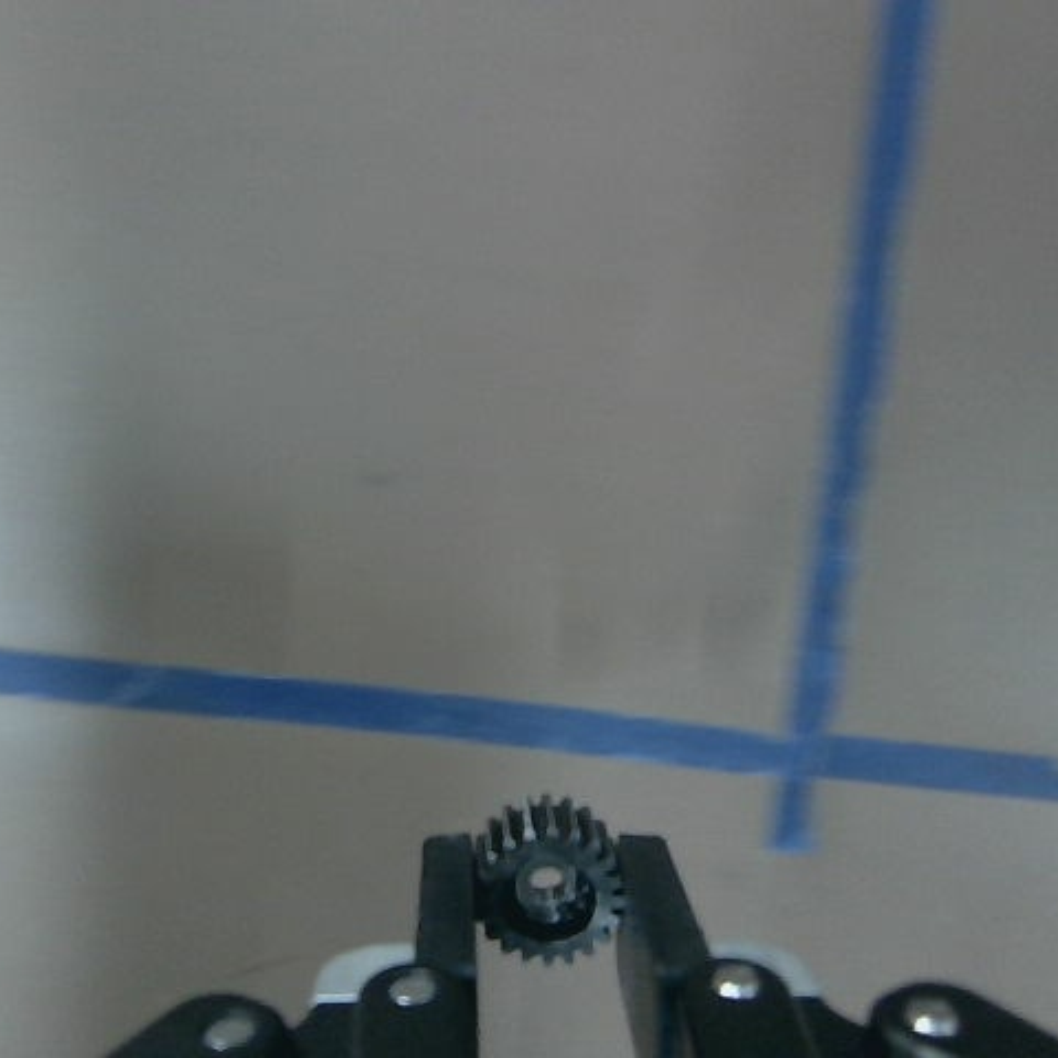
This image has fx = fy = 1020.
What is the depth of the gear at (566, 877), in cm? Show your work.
True span ≈ 1.9 cm
Endpoints: (481, 889), (617, 871)
Span in pixels = sqrt((617 - 481)^2 + (889 - 871)^2) = 137 px
Depth = focal length * true span / span in pixels = 1020 * 1.9 / 137 = 14.1 cm
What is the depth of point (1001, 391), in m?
0.212
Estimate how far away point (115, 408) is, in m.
0.222
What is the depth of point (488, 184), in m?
0.208
